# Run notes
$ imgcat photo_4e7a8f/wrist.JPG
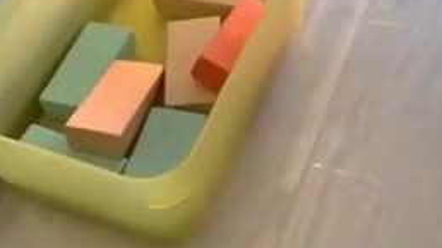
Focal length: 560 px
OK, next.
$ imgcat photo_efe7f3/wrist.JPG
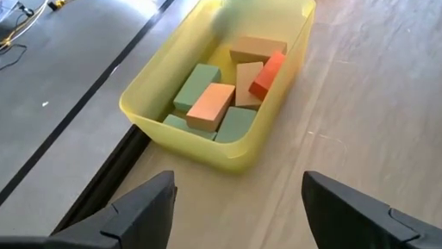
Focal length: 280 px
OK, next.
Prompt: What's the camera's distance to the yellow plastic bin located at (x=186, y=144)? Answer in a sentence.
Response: The yellow plastic bin located at (x=186, y=144) has a depth from the camera of 23.9 centimetres.

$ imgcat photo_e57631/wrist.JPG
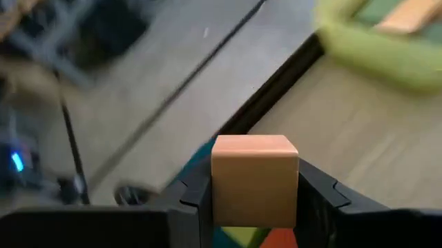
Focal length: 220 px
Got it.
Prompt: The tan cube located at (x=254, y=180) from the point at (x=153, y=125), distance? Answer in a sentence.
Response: The direct distance between the tan cube located at (x=254, y=180) and the point at (x=153, y=125) works out to 168.4 centimetres.

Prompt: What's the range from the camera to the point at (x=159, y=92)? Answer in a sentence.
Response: The camera's distance to the point at (x=159, y=92) comes out to 182.3 centimetres.

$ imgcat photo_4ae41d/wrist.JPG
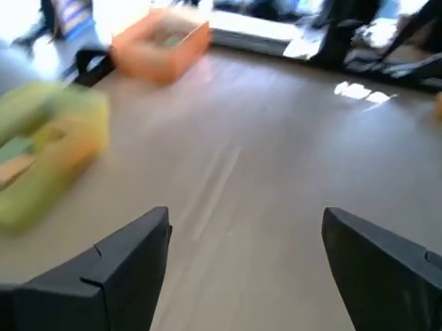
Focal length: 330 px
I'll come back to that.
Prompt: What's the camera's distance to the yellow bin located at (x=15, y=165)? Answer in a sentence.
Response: From the viewpoint of this photo, the yellow bin located at (x=15, y=165) is 37.1 centimetres away.

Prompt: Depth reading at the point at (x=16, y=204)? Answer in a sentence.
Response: The camera depth at the point at (x=16, y=204) is 31.0 centimetres.

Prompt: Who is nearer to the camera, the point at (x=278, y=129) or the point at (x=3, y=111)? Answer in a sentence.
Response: In this photo, of the point at (x=278, y=129) and the point at (x=3, y=111), the one closer to the camera is the point at (x=3, y=111).

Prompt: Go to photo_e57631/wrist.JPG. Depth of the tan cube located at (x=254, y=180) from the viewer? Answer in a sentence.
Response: Measured from the camera, the tan cube located at (x=254, y=180) is 7.8 centimetres away.

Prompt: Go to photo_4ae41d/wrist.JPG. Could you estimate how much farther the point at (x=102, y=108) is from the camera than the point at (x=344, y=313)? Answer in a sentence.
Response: The difference in camera distance, the point at (x=102, y=108) minus the point at (x=344, y=313), is 10.1 centimetres.

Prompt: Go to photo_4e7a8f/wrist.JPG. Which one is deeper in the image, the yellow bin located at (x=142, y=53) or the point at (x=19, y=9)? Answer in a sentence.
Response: Seen from the camera, of the point at (x=19, y=9) and the yellow bin located at (x=142, y=53) the further one is the yellow bin located at (x=142, y=53).

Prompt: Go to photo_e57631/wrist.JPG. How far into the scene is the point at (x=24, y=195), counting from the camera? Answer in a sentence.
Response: Looking through the camera, the point at (x=24, y=195) is about 211.7 centimetres away.

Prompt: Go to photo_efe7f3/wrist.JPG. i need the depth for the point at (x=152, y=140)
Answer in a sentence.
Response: The camera's distance to the point at (x=152, y=140) comes out to 27.7 centimetres.

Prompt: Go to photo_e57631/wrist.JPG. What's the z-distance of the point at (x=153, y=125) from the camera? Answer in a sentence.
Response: The camera's distance to the point at (x=153, y=125) comes out to 167.6 centimetres.

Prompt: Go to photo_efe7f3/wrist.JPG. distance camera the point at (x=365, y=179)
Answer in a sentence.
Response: Measured from the camera, the point at (x=365, y=179) is 23.2 centimetres away.

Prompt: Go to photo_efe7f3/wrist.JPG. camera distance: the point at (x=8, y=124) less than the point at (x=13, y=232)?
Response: nope

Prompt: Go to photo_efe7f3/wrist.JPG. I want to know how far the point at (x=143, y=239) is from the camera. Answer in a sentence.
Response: The camera depth at the point at (x=143, y=239) is 7.1 centimetres.

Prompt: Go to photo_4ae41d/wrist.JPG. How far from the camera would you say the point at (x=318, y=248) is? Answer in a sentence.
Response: The point at (x=318, y=248) appears at a camera distance of 34.3 centimetres.

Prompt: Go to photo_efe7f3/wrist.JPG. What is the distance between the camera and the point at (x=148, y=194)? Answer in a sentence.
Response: The point at (x=148, y=194) appears at a camera distance of 8.1 centimetres.

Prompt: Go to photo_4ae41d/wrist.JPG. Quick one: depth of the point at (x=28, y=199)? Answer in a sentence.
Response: Seen from the camera, the point at (x=28, y=199) lies at a depth of 32.3 centimetres.

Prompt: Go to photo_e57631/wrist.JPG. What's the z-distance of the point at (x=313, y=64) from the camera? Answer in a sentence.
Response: The point at (x=313, y=64) is at a depth of 26.2 centimetres.

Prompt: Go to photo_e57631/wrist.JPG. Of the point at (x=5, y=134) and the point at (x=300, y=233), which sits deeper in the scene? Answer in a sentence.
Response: Of the point at (x=5, y=134) and the point at (x=300, y=233), the one with the larger depth is the point at (x=5, y=134).

